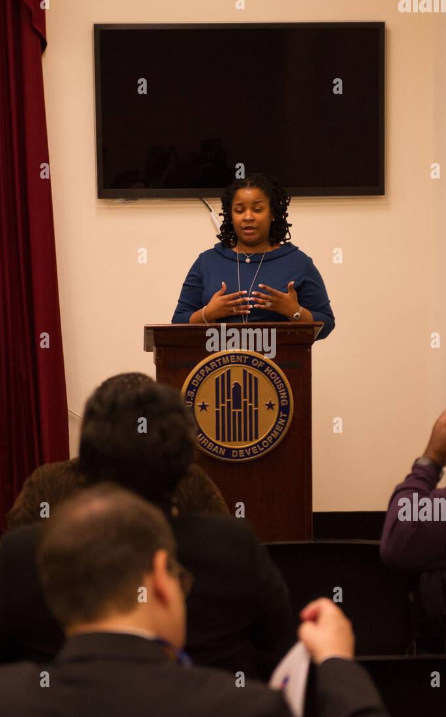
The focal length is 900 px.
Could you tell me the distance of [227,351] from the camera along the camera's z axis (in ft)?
10.3

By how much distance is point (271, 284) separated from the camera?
12.2 feet

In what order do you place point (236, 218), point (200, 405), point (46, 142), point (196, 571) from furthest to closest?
point (46, 142), point (236, 218), point (200, 405), point (196, 571)

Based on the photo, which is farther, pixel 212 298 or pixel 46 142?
pixel 46 142

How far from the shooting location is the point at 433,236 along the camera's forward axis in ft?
16.8

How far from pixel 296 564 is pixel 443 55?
146 inches

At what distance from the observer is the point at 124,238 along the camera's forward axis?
5116 mm

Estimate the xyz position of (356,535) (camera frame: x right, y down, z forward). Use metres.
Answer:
(0.76, 1.01, 5.15)

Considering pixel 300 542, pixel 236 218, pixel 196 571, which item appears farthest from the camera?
pixel 236 218

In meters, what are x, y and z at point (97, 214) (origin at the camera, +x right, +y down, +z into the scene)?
(-0.71, -0.81, 5.11)

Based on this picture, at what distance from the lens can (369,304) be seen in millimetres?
5145

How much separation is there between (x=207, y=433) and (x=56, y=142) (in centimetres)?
259

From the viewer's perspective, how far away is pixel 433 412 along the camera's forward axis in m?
5.16

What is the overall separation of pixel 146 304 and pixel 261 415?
84.0 inches

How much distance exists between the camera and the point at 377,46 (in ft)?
16.5

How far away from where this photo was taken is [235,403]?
3.13 meters

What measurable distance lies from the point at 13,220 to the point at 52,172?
35cm

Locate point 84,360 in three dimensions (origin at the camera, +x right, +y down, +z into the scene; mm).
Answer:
(-789, 13, 5166)

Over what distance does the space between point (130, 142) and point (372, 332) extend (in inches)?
68.0

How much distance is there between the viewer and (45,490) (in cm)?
178

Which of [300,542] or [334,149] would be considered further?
[334,149]

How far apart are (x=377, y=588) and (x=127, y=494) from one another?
3.75ft
